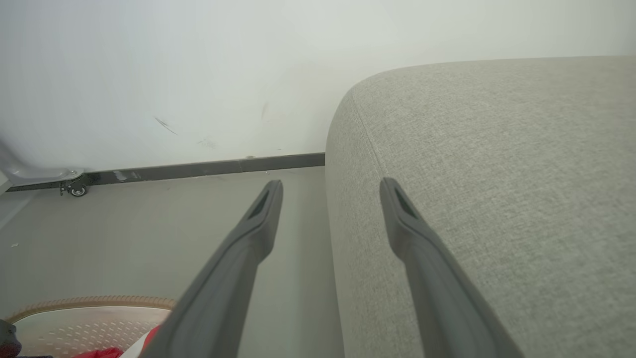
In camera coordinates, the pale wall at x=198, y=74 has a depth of 22.6 inches.
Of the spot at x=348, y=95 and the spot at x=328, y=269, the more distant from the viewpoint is the spot at x=328, y=269.
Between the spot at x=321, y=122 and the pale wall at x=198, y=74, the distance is 12.7 inches.
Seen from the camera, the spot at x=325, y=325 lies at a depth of 16.6 inches.
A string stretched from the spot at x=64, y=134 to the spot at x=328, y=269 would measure 31.1 inches.
